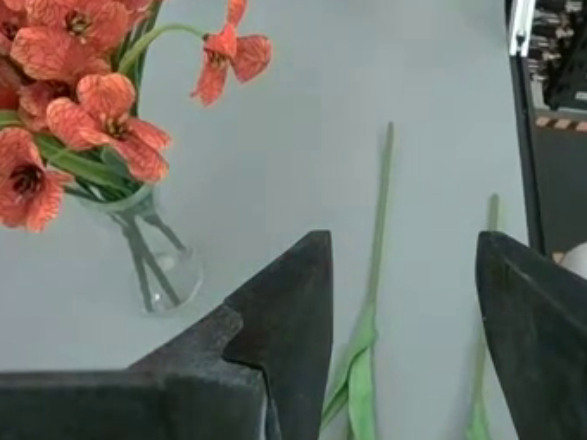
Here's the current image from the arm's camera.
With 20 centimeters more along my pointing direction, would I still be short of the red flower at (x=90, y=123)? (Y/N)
N
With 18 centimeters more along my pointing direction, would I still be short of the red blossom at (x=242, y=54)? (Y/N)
N
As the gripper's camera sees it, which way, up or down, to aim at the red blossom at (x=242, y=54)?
up
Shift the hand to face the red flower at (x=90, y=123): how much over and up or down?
9 centimeters to the left / 1 centimeter up
